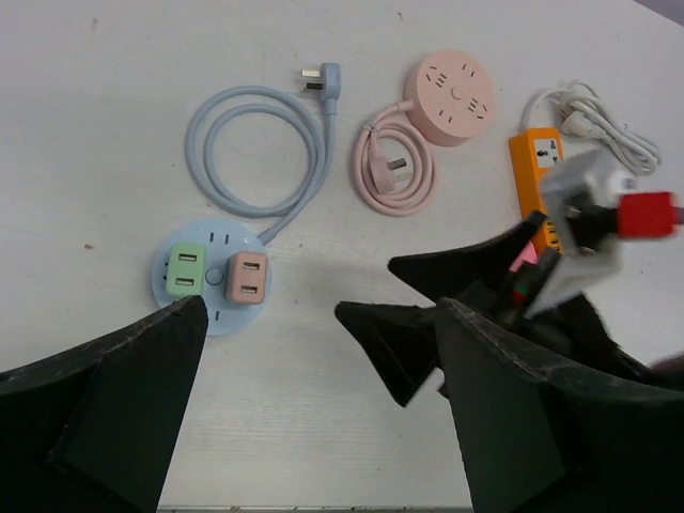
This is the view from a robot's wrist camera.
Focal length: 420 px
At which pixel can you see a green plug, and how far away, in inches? (185, 267), 12.2 inches
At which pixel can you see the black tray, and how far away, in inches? black tray not found
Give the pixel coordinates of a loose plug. (331, 80)
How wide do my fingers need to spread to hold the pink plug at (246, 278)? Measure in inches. about 1.2 inches
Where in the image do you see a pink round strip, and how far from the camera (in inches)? (455, 96), 17.9 inches
